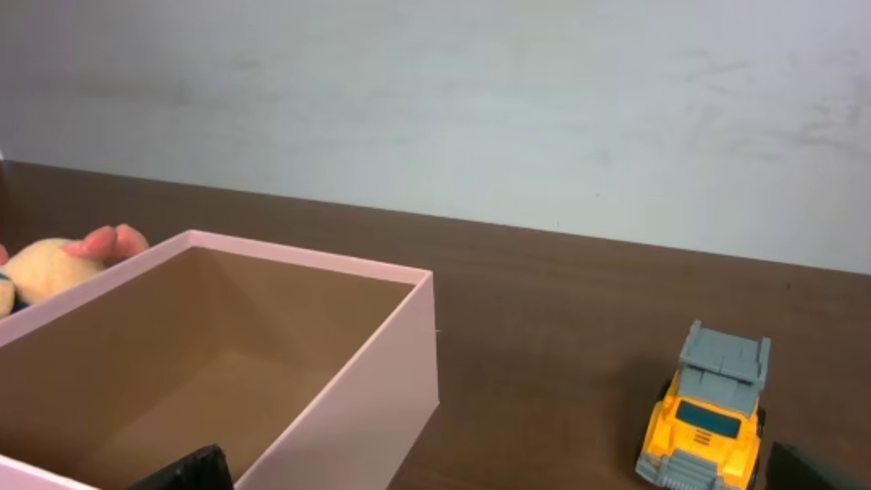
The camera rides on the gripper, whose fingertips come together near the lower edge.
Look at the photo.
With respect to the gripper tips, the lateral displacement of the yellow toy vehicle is 11 cm right.
